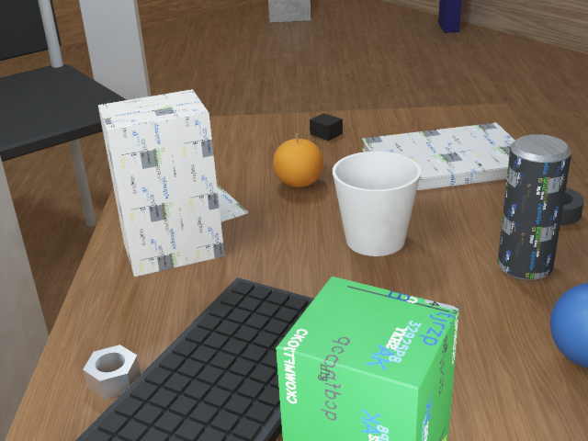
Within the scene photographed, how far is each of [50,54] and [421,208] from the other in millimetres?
1295

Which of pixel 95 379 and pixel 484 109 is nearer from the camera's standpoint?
pixel 95 379

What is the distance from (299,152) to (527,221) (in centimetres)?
29.2

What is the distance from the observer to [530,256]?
27.87 inches

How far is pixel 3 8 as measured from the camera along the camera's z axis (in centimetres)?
173.9

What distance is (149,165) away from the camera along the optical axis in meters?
0.710

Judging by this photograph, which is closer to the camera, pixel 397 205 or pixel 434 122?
pixel 397 205

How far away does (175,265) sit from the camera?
2.533 ft

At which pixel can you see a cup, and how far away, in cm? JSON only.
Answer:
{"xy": [376, 210], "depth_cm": 73.7}

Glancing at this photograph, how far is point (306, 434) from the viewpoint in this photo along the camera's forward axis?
15.13 inches

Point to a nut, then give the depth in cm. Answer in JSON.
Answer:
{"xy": [109, 364], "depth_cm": 63.6}

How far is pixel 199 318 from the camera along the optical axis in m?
0.676

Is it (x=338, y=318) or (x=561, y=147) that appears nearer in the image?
(x=338, y=318)

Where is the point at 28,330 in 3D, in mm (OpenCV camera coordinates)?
(-441, 183, 1249)

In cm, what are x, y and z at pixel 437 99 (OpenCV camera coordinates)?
(53.2, -44.7, 278.0)

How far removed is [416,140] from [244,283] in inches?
14.66

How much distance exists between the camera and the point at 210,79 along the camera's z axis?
307.8cm

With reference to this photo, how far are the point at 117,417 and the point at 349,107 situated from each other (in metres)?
2.275

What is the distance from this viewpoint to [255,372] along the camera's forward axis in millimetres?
607
